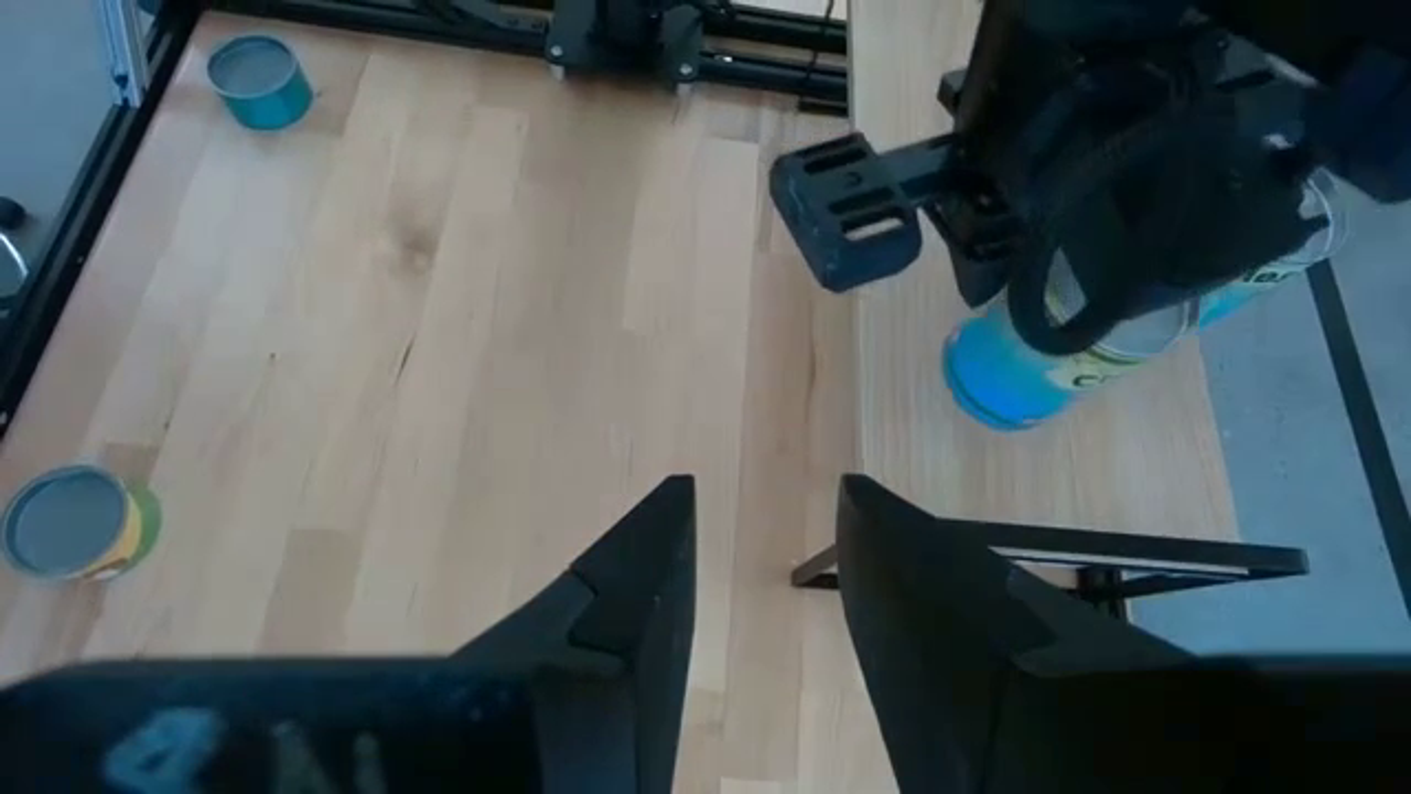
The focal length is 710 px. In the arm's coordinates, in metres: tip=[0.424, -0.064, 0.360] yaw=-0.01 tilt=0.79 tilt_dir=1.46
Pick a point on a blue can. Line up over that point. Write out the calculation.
Blue can: at (1021, 371)
Where the gripper would land: (664, 658)
Offset right in the picture ≈ 0.152 m
Offset up in the picture ≈ 0.114 m
Picture right, in the arm's axes = (cos(yaw), sin(yaw)) = (cos(-0.01), sin(-0.01)) = (1.000, -0.010)
Picture up, in the arm's axes = (-sin(yaw), cos(yaw)) = (0.010, 1.000)
Move = offset right × picture right + offset up × picture up = 0.152 × (1.000, -0.010) + 0.114 × (0.010, 1.000) = (0.153, 0.112) m
Goal = tip + move = (0.424, -0.064) + (0.153, 0.112) = (0.577, 0.048) m
Distance to move = √(0.153² + 0.112²) = 0.190 m
Lined up before moving (within 0.02 m)? 0.190 ≥ 0.02, so no
